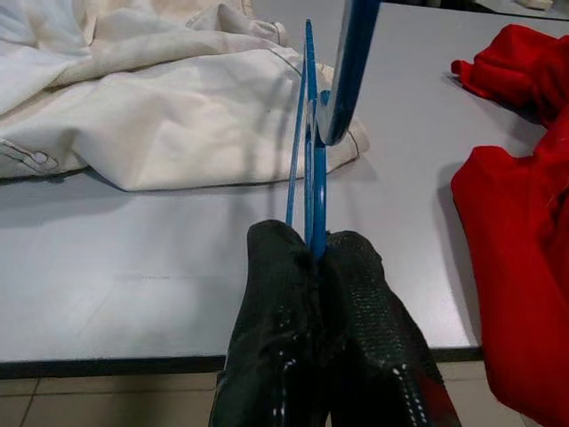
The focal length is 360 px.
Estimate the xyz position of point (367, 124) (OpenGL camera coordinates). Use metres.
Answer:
(0.072, 0.078, -0.322)

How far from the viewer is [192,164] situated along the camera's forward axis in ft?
0.762

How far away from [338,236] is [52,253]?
6.42 inches

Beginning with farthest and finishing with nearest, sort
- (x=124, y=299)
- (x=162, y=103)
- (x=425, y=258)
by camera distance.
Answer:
(x=162, y=103), (x=425, y=258), (x=124, y=299)

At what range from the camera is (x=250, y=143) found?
0.251 meters

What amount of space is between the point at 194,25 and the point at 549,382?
39.6cm

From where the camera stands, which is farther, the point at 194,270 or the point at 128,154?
the point at 128,154

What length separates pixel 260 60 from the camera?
281mm

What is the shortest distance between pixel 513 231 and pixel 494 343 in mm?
65

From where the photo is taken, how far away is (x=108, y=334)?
15.6cm

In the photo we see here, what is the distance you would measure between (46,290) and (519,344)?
0.218 metres

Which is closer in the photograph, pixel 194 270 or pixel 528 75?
pixel 194 270

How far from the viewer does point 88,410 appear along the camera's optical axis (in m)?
0.764

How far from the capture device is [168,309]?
0.551 feet

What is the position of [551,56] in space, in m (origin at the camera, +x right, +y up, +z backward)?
(0.256, 0.150, -0.349)

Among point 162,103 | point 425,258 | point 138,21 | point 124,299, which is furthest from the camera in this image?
point 138,21

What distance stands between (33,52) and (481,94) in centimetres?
42.2

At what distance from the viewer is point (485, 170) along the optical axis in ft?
0.775

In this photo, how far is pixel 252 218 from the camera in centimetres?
21.9

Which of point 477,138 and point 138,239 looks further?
point 477,138

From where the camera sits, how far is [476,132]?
33.7cm

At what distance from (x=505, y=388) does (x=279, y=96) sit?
220 mm

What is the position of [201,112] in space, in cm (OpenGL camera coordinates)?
(-6.2, 7.2, -26.2)
